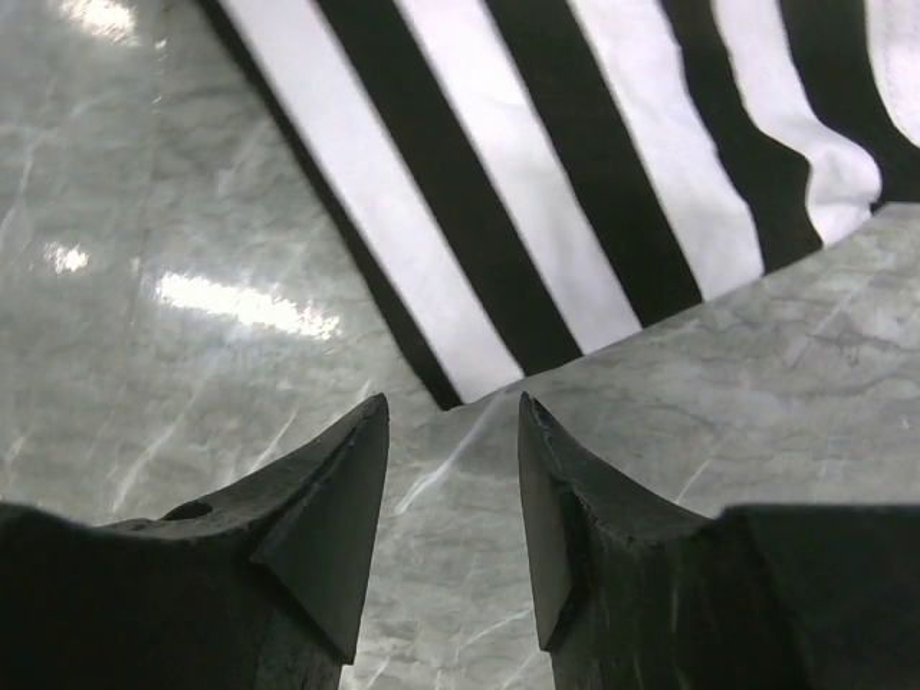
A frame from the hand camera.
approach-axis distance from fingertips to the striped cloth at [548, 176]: 0.05 m
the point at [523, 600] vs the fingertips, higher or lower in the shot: lower
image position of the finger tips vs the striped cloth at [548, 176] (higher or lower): lower
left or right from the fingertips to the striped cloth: right
